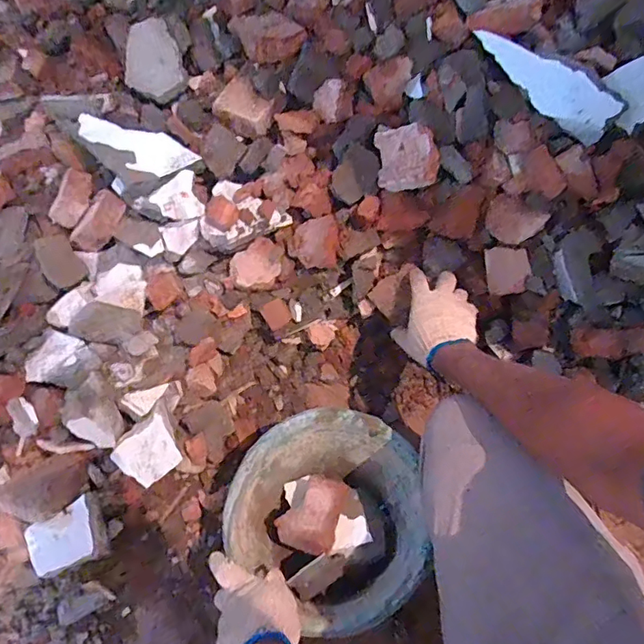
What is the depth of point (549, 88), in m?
0.784
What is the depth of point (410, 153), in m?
0.755
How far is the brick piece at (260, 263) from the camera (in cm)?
80.8
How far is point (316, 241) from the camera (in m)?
0.785
